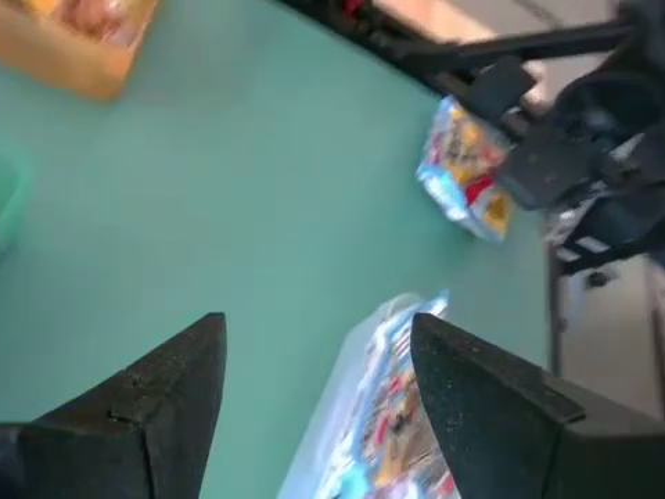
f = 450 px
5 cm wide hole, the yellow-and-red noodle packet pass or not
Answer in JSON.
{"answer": false}
